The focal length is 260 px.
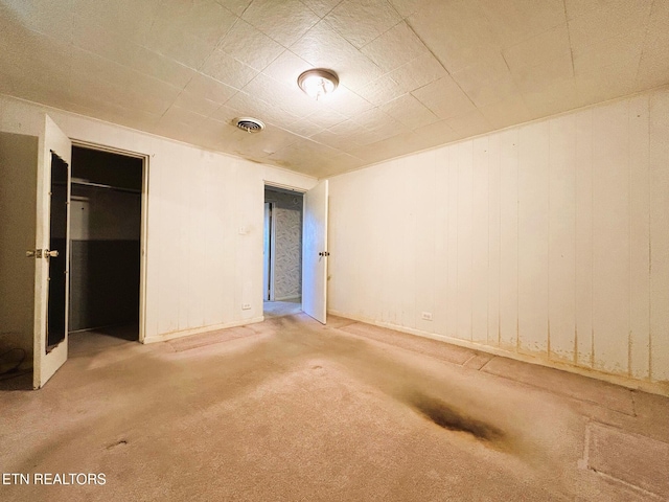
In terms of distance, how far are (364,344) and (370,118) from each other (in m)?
2.47

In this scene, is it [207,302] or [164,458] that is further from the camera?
[207,302]

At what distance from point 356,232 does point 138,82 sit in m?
3.08

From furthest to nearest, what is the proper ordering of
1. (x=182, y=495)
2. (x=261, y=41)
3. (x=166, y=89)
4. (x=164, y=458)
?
(x=166, y=89), (x=261, y=41), (x=164, y=458), (x=182, y=495)

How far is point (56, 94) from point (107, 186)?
5.26ft

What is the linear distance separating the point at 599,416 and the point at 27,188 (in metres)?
4.92

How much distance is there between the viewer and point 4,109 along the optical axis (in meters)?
2.29

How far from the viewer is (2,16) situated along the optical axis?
1.47 m

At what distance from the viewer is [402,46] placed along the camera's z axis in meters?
1.67

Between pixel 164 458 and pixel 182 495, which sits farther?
pixel 164 458

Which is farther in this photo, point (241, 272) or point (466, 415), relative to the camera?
point (241, 272)

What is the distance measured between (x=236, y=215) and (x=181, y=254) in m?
0.89

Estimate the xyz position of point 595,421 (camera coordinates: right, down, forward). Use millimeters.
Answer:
(1668, 1093, 1665)

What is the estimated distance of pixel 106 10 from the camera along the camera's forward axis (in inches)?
56.4

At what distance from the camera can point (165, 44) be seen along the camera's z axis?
1661 mm

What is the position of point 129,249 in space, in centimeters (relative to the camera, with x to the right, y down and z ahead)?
(-303, -2, 384)

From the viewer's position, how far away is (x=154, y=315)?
3039 millimetres

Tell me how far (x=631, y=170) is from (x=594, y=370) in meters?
1.72

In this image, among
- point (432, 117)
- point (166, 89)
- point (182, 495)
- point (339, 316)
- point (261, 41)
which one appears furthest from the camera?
point (339, 316)

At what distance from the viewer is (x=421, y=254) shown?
11.3ft

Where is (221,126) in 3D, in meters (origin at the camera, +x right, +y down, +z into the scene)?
(-1.22, -1.34, 2.79)

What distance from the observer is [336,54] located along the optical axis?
5.74ft

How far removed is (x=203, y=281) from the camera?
3.42 m
